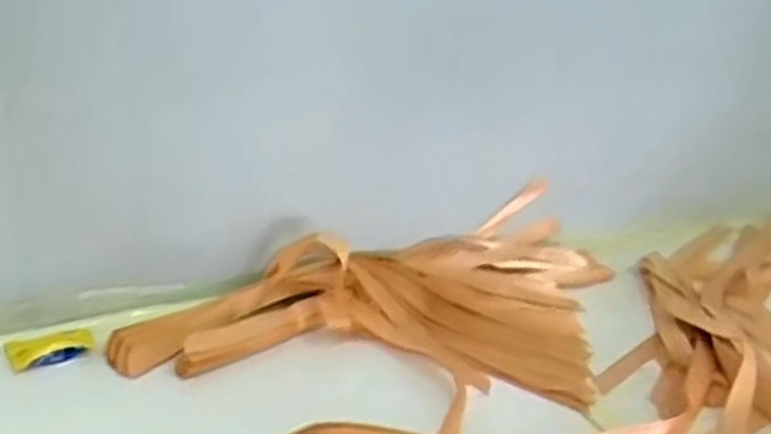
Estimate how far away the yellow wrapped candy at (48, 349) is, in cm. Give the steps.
Edge pixels: (6, 358), (94, 336)
Physical span: about 7.6 cm
Span in the image = sqrt((94 - 6)^2 + (358 - 336)^2) = 91 px
Focal length: about 910 px
Distance = focal length * physical span / span in the image = 910 * 7.6 / 91 = 76.0 cm
